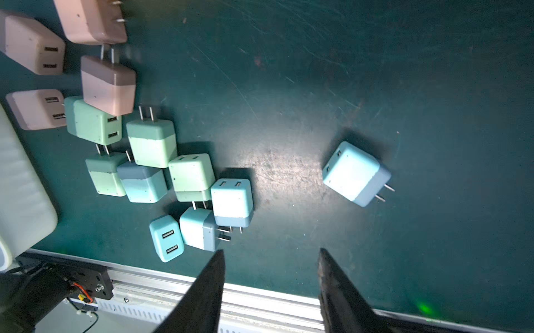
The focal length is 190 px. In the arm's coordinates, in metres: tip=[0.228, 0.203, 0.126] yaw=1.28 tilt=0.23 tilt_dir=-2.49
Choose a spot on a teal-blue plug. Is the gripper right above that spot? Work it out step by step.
Teal-blue plug: at (167, 239)
Spot straight below the gripper: (292, 171)
Error right in the image ~ -0.139 m
Error up in the image ~ -0.078 m
Image right, in the arm's axes = (cos(yaw), sin(yaw)) = (cos(1.28), sin(1.28)) = (0.287, 0.958)
Image up, in the arm's axes = (-sin(yaw), cos(yaw)) = (-0.958, 0.287)
Move = error right * image right + error up * image up = -0.139 * (0.287, 0.958) + (-0.078) * (-0.958, 0.287) = (0.035, -0.156) m
Target = tip + move = (0.228, 0.203) + (0.035, -0.156) = (0.263, 0.047) m
Length of the move = sqrt(0.035**2 + (-0.156)**2) = 0.160 m
Lined up (within 0.02 m)? 0.160 >= 0.02, so no
